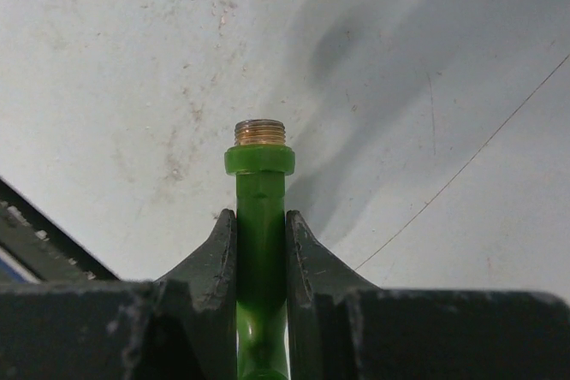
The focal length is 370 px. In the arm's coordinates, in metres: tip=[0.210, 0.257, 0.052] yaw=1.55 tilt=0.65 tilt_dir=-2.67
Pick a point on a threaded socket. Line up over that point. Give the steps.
Threaded socket: at (256, 131)
Where the gripper would land: (295, 183)
Gap right in the picture ~ -0.002 m
Gap up in the picture ~ 0.036 m
Picture right, in the arm's axes = (cos(yaw), sin(yaw)) = (cos(1.55), sin(1.55)) = (0.021, 1.000)
Picture up, in the arm's axes = (-sin(yaw), cos(yaw)) = (-1.000, 0.021)
Move = gap right * picture right + gap up * picture up = -0.002 * (0.021, 1.000) + 0.036 * (-1.000, 0.021) = (-0.036, -0.001) m
Goal = tip + move = (0.210, 0.257) + (-0.036, -0.001) = (0.174, 0.256) m
Length of the move = sqrt((-0.036)**2 + (-0.001)**2) = 0.036 m
Lined up before the move (within 0.02 m)? 0.036 >= 0.02, so no
